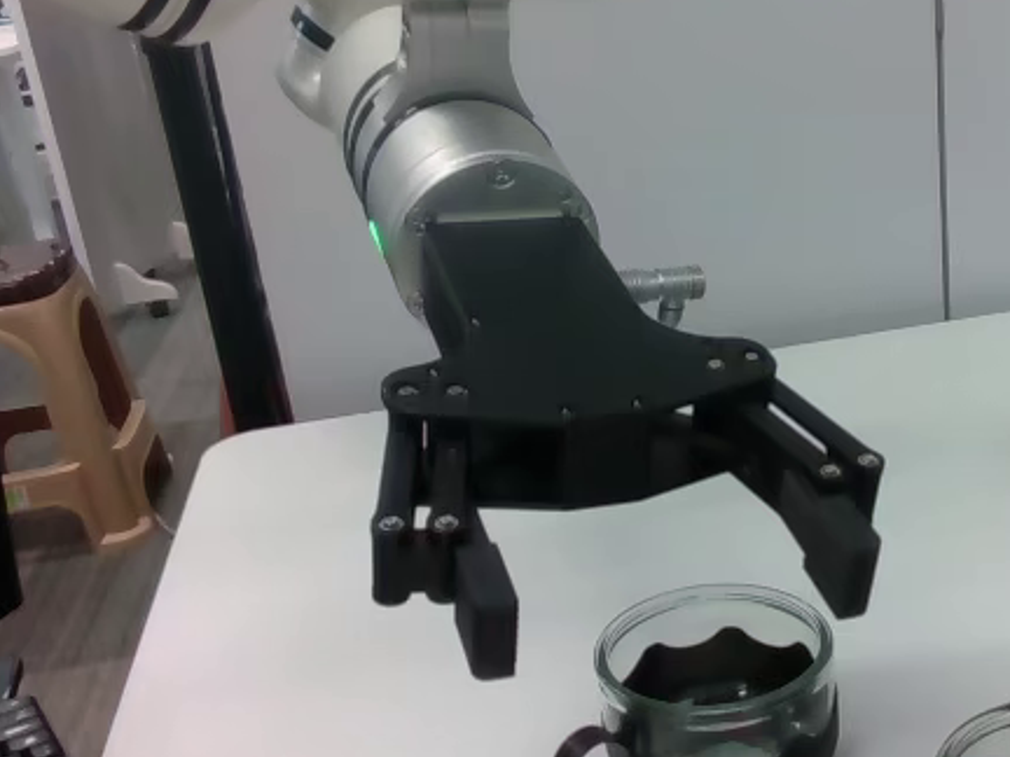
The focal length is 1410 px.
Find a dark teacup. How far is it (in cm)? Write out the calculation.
Location: (718, 727)
Opposite edges: (605, 710), (836, 705)
Span in pixels = √((836 - 605)² + (710 - 705)²) = 231 px
Actual span ≈ 6.9 cm
Depth = focal length × actual span / span in pixels = 1410 × 6.9 / 231 = 42.1 cm
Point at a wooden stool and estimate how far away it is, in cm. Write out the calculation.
Location: (33, 295)
Opposite edges: (43, 243), (99, 546)
Span in pixels = √((99 - 43)² + (546 - 243)²) = 308 px
Actual span ≈ 47.0 cm
Depth = focal length × actual span / span in pixels = 1410 × 47.0 / 308 = 215.2 cm
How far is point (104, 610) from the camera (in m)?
2.015
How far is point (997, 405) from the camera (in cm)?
69.7
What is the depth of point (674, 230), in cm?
79.0
